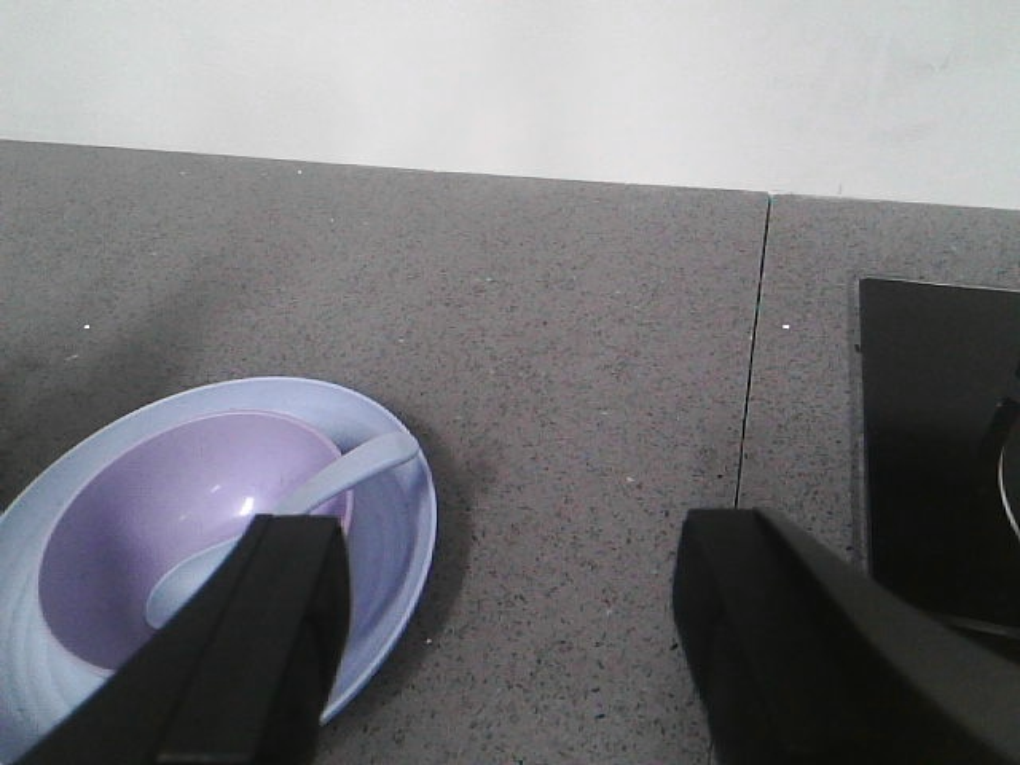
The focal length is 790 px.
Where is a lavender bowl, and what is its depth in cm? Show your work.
Position in the image: (185, 490)
Edges: (115, 459), (202, 549)
Size in pixels = √((202 - 115)² + (549 - 459)²) = 125 px
Physical size ≈ 6.1 cm
Distance = focal length · physical size / size in pixels = 790 · 6.1 / 125 = 38.6 cm
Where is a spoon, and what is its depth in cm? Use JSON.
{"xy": [388, 450], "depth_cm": 34.5}
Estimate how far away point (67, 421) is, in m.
0.49
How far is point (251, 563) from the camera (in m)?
0.10
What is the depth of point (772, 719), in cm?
7.4
